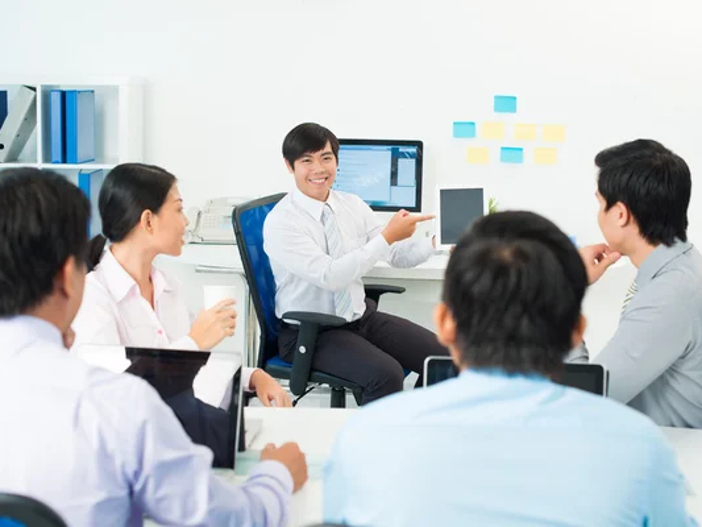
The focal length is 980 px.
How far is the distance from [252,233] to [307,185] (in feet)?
0.90

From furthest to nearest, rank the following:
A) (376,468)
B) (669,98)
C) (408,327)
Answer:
(669,98) > (408,327) > (376,468)

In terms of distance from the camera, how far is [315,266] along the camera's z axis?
325 cm

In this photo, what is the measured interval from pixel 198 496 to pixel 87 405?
0.61 ft

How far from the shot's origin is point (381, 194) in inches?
171

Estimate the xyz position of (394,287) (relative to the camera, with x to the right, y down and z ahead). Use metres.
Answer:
(0.16, 0.09, 3.61)

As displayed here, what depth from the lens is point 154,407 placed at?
118 cm

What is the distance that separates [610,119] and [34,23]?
265 cm

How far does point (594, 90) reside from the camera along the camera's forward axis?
4320 millimetres

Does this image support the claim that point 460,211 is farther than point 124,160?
No

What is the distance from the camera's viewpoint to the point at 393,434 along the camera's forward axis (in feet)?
3.65

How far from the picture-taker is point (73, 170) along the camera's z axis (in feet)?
15.0

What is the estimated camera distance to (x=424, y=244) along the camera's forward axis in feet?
11.9

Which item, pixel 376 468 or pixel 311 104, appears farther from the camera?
pixel 311 104

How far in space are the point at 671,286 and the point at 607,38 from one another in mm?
2478

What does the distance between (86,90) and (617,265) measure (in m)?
2.48

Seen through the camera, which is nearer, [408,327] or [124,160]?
[408,327]

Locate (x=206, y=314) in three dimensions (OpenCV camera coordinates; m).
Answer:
(-0.33, 0.11, 2.23)

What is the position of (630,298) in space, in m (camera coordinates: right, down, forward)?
(0.63, 0.08, 2.21)

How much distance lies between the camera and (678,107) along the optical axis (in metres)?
4.30

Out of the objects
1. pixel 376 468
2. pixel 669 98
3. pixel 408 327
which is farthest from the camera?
pixel 669 98

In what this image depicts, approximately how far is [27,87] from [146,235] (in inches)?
90.4

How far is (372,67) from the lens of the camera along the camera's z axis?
4.40m
